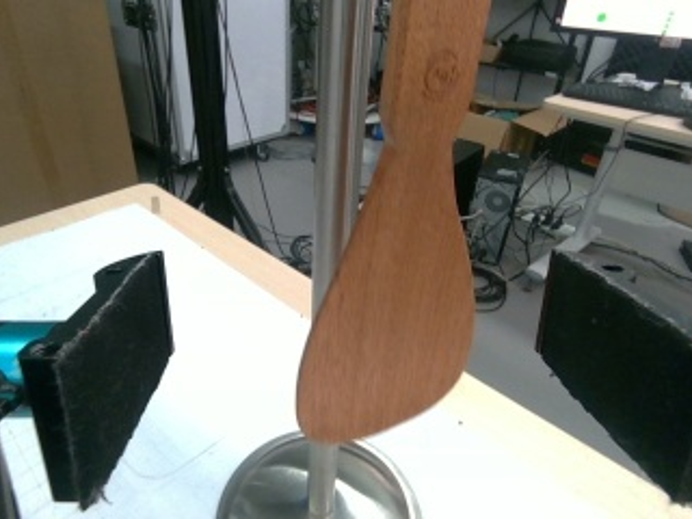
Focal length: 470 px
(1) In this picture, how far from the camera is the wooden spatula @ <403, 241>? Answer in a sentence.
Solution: The wooden spatula @ <403, 241> has a depth from the camera of 0.15 metres.
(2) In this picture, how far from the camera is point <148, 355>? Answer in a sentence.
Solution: Point <148, 355> has a depth from the camera of 0.09 metres.
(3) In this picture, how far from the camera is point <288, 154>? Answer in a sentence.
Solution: Point <288, 154> has a depth from the camera of 2.76 metres.
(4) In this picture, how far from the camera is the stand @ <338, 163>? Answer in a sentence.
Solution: The stand @ <338, 163> has a depth from the camera of 0.18 metres.
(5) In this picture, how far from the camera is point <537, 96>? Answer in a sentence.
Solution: Point <537, 96> has a depth from the camera of 2.88 metres.
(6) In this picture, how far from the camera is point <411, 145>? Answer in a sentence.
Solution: Point <411, 145> has a depth from the camera of 0.13 metres.
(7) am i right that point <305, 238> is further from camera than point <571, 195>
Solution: Nope
